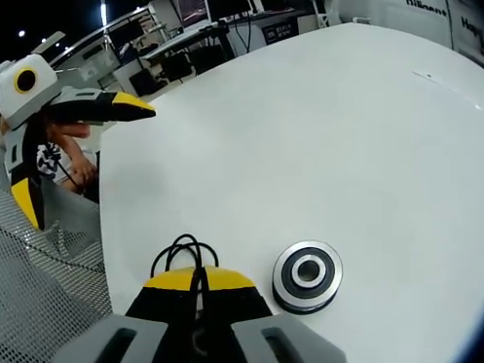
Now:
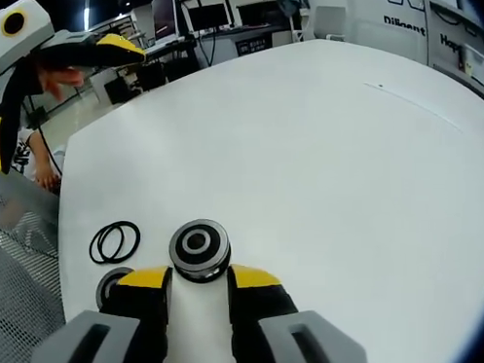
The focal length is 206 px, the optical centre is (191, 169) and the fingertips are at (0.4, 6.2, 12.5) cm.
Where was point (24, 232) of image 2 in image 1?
[57, 241]
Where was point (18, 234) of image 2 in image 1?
[51, 246]
